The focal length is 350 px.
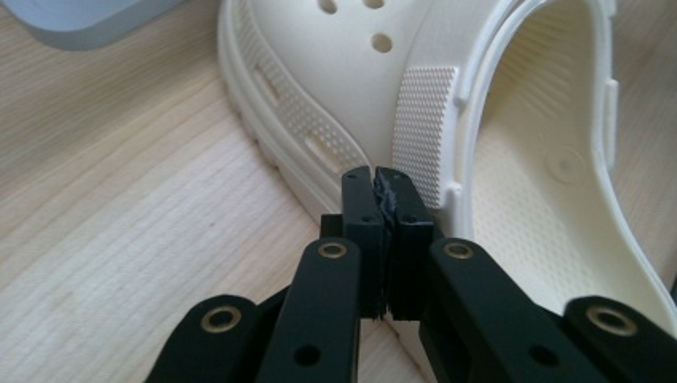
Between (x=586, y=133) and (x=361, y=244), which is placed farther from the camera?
(x=586, y=133)

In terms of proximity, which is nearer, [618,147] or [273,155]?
[273,155]

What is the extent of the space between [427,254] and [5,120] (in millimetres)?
177

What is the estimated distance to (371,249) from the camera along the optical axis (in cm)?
8.1

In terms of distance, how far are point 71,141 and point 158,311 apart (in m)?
0.082

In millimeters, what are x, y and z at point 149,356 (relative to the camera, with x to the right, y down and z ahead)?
(-71, 62, 129)

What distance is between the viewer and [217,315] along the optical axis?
2.39 inches

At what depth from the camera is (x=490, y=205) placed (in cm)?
17.9

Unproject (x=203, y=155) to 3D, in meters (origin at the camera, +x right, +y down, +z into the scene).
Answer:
(-0.062, -0.016, 0.158)

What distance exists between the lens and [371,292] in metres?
0.083

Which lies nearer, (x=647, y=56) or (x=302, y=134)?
(x=302, y=134)

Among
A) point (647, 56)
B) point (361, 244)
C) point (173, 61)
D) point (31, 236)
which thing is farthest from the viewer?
point (647, 56)

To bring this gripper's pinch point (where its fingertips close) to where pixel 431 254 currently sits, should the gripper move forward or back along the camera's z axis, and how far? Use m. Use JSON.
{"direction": "back", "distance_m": 0.038}

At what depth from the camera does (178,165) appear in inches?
6.06

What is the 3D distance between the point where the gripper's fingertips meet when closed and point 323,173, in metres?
0.032

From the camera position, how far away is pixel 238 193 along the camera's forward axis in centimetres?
15.6

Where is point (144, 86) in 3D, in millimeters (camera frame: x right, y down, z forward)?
(-91, -49, 162)

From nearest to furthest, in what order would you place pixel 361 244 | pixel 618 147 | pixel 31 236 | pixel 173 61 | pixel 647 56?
pixel 361 244, pixel 31 236, pixel 173 61, pixel 618 147, pixel 647 56

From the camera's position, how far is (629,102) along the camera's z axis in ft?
0.772

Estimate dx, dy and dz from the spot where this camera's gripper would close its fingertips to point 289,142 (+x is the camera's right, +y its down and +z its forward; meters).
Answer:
(-0.030, -0.022, 0.032)

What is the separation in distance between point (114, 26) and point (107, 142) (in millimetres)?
57

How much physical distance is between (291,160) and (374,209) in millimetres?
71

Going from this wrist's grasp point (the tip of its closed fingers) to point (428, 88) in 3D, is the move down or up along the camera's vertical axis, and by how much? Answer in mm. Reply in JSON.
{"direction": "up", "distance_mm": 31}

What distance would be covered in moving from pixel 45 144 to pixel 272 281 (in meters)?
0.111

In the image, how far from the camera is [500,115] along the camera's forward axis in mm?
177

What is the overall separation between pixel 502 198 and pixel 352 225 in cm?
12.8

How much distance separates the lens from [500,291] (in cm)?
6.2
